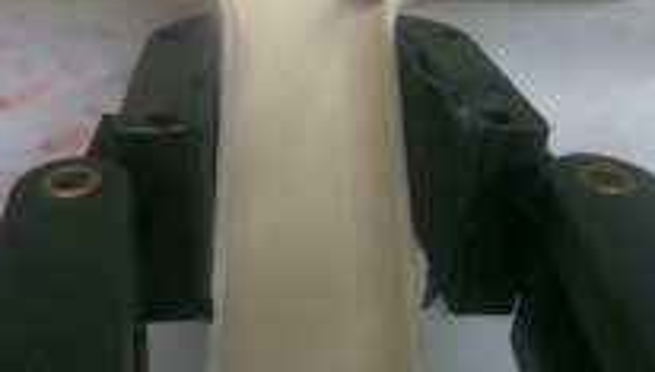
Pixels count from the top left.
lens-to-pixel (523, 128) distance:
7.2 centimeters
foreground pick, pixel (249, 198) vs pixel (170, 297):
pixel (170, 297)
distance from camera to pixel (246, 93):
10.7 centimeters
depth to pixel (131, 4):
11.4 centimeters
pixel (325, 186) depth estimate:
10.6 centimeters
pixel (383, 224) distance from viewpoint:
10.4 centimeters
